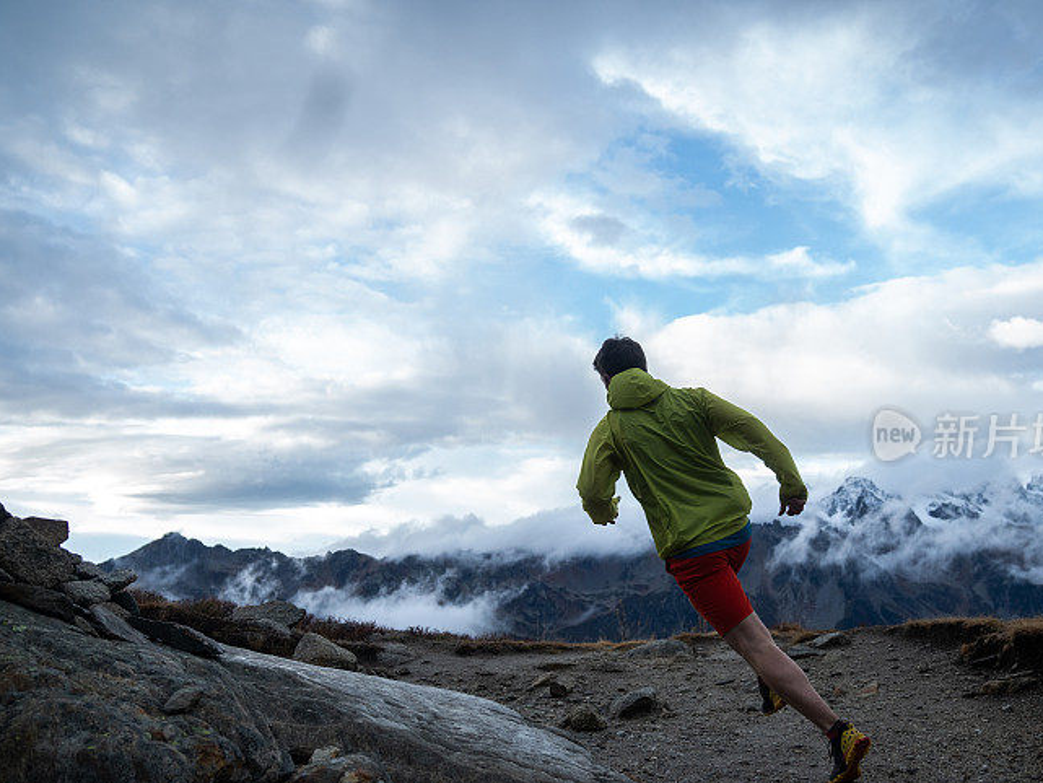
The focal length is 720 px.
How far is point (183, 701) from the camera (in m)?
3.941
